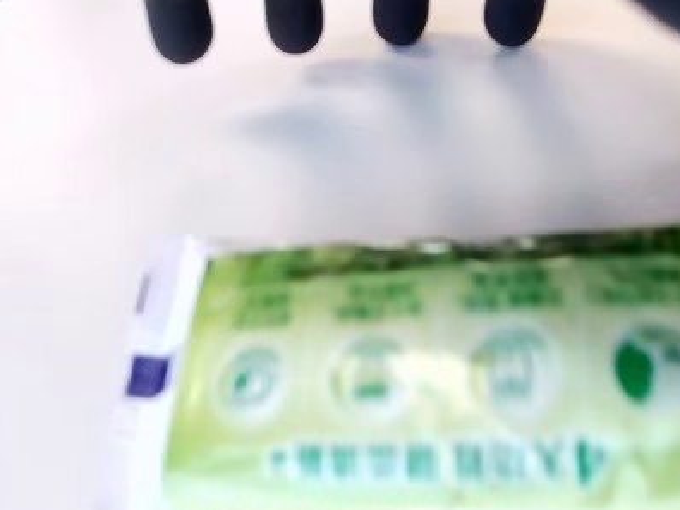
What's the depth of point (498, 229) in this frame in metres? 0.102 m
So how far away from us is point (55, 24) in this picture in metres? 0.221 m
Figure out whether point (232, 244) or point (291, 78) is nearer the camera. Point (232, 244)
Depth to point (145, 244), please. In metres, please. 0.118 m
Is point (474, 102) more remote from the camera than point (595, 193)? Yes
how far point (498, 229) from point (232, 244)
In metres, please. 0.041 m
